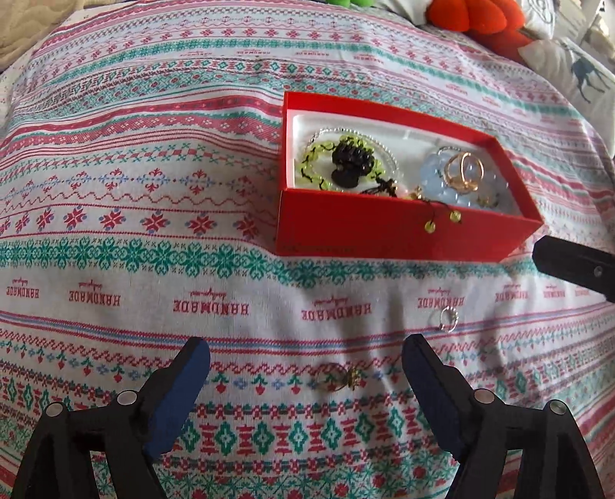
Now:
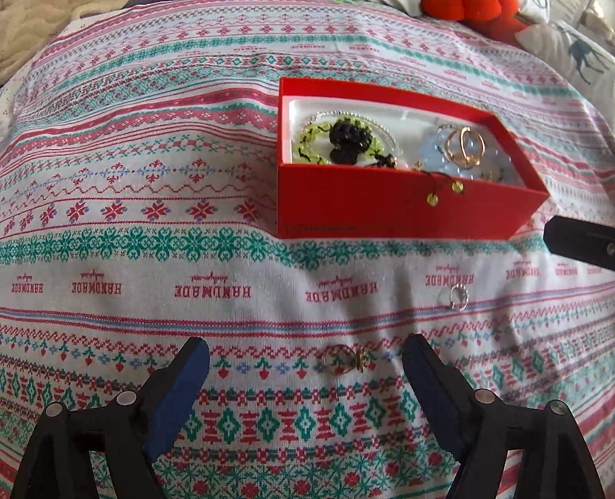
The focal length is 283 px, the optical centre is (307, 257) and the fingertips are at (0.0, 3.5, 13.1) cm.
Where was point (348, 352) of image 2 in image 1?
[340, 370]
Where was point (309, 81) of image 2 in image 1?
[313, 96]
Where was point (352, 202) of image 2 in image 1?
[351, 227]
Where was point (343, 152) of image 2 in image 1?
[345, 172]
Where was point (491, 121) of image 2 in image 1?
[491, 143]
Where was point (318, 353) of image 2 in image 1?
[312, 370]
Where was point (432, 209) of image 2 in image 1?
[429, 235]
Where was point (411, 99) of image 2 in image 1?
[414, 118]
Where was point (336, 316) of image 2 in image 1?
[330, 335]
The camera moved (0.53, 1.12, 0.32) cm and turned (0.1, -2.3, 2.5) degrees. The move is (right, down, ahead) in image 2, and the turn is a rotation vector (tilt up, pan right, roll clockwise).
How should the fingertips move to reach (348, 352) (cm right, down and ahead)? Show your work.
Same point in image 1: (340, 370)
Lens distortion: too large to triangulate
Estimated depth ≈ 13.8 cm
Right of the camera ≈ 2.1 cm
Down from the camera ≈ 4.9 cm
From the fingertips = (right, down, depth) - fingertips = (2.1, 4.9, 13.8) - (0.0, 3.5, 13.1) = (2.1, 1.4, 0.7) cm
Between the fingers? maybe
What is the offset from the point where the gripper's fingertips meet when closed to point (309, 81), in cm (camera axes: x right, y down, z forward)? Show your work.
Same point in image 1: (313, 96)
Lens distortion: too large to triangulate
Estimated depth ≈ 16.5 cm
Right of the camera ≈ 0.1 cm
Down from the camera ≈ -12.0 cm
From the fingertips = (right, down, depth) - fingertips = (0.1, -12.0, 16.5) - (0.0, 3.5, 13.1) = (0.1, -15.5, 3.4) cm
Between the fingers? no
